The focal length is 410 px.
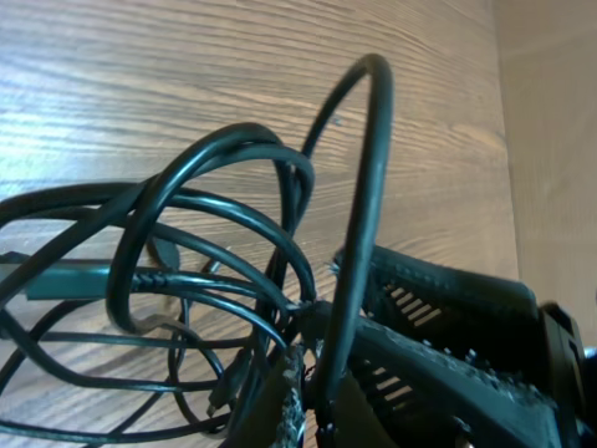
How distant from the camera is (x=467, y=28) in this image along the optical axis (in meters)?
0.707

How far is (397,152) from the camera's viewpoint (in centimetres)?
52.4

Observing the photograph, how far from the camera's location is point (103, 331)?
26.8 cm

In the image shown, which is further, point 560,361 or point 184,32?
point 184,32

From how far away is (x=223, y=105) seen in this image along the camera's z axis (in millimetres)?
341

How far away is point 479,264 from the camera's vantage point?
685mm

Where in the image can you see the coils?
(142, 249)

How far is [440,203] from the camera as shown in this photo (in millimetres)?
599

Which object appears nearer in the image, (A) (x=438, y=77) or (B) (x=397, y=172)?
(B) (x=397, y=172)

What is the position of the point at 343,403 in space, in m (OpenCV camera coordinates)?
(0.007, 0.029, 0.065)

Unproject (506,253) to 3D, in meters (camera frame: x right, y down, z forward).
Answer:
(0.415, 0.058, 0.784)

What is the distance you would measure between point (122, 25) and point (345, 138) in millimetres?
244

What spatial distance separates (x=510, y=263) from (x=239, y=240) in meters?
0.656

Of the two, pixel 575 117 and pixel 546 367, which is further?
pixel 575 117

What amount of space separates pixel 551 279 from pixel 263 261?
0.691 m

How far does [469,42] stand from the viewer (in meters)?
0.712

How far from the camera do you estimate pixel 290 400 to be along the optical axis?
0.068 metres

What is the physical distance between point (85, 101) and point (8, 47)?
46 millimetres
